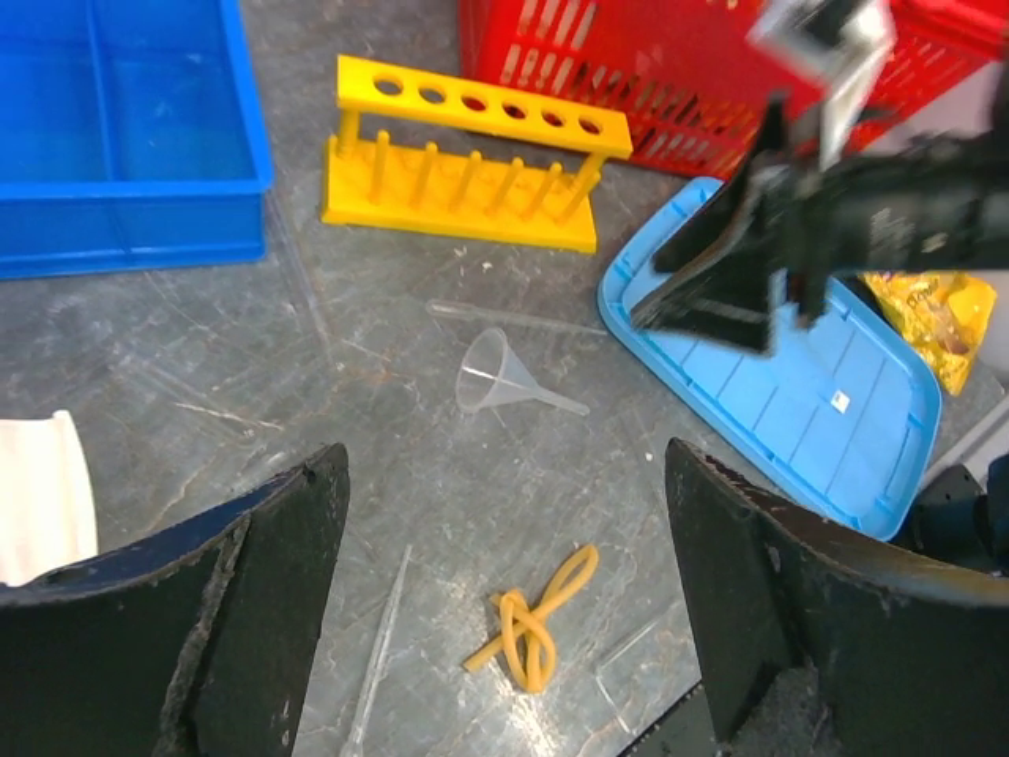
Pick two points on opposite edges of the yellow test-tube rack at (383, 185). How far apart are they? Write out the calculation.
Real size ≈ 11.5 cm
Edges: (467, 237), (487, 85)
Size in pixels = √((487 − 467)² + (237 − 85)²) = 153 px
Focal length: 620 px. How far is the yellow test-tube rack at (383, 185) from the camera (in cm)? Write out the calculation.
Depth = focal length × real size / size in pixels = 620 × 11.5 / 153 = 46.6 cm
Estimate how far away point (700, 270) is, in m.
0.306
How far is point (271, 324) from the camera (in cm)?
43.1
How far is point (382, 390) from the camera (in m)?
0.439
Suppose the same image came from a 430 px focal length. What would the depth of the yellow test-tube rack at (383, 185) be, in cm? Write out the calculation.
Depth = focal length × real size / size in pixels = 430 × 11.5 / 153 = 32.3 cm
